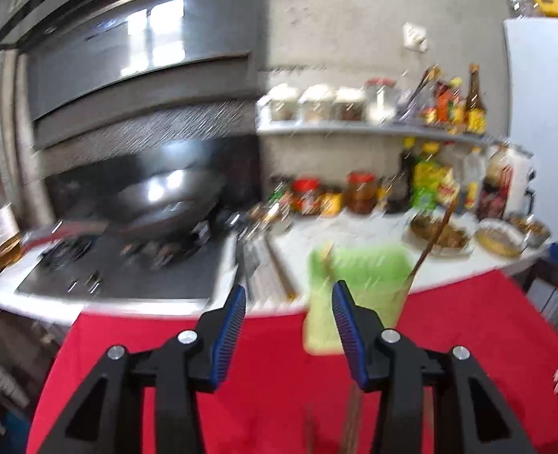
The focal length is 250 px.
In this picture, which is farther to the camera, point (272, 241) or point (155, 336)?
point (272, 241)

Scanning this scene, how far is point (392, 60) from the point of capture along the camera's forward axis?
1.966 feet

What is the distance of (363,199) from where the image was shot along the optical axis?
2.384ft

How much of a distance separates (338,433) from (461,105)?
912 millimetres

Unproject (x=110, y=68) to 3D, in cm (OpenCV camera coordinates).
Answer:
(-51.1, -47.7, 49.7)

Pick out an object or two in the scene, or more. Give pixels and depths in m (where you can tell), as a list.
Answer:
- light green plastic utensil holder (352, 289)
- white fridge (556, 129)
- brown chopstick (434, 237)
- red cloth (272, 366): 0.323 m
- stove (128, 265): 0.544 m

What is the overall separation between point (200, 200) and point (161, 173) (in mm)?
342

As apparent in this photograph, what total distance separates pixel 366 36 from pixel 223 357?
0.852 meters

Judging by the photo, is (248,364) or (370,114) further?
(370,114)

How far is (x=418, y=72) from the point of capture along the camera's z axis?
614 millimetres

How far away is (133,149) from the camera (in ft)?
2.226

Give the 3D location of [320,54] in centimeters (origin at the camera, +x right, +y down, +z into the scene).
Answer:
(11.9, -51.1, 59.6)

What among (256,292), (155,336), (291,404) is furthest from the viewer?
(256,292)

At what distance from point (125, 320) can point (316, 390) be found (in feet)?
1.217

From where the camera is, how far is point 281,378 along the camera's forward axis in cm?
30.4

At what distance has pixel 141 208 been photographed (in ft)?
2.106

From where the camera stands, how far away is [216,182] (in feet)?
1.998

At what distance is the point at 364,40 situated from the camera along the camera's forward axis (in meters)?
0.570
